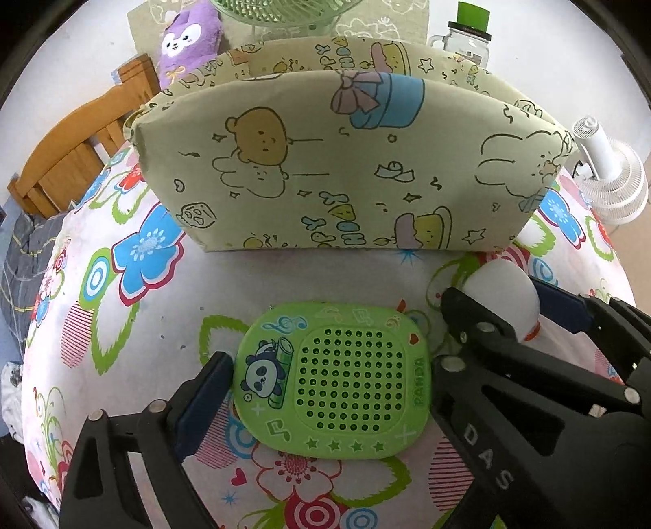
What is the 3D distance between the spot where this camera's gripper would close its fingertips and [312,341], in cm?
2.0

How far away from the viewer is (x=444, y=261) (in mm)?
141

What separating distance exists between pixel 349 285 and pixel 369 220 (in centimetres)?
3.8

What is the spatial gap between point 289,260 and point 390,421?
102mm

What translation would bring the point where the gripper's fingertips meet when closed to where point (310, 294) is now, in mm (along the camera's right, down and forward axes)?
(-9, -29, 3)

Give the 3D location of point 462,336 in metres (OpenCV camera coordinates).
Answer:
(0.058, 0.022, 0.095)

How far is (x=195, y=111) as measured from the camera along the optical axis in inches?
2.33

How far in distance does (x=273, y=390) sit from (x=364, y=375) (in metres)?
0.041

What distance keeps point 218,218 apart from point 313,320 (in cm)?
6.9

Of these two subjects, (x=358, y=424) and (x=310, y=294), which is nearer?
(x=358, y=424)

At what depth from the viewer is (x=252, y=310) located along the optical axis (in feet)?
0.429

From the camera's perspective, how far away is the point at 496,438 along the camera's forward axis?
0.039m

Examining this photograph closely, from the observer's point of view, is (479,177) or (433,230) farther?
(433,230)

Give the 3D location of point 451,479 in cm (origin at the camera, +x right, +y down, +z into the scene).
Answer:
(6.1, 9.8, 8.5)

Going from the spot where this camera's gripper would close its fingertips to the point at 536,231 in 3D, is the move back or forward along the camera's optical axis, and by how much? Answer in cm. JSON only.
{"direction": "forward", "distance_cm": 2.2}

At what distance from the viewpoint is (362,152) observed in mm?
80

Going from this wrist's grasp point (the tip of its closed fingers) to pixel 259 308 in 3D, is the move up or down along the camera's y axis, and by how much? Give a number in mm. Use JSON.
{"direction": "up", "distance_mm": 22}

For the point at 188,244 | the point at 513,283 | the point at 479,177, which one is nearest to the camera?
the point at 479,177

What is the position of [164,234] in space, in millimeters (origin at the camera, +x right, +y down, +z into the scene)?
(-126, -39, 161)

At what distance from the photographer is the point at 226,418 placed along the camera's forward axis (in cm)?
10.5

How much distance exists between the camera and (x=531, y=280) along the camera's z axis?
11.3cm

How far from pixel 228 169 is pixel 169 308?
9.7 cm

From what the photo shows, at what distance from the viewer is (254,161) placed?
0.082 meters

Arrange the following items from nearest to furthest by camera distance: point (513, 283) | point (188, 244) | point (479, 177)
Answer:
point (479, 177) < point (513, 283) < point (188, 244)

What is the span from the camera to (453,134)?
68mm

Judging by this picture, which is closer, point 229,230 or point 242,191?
point 242,191

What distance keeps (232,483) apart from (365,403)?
81 millimetres
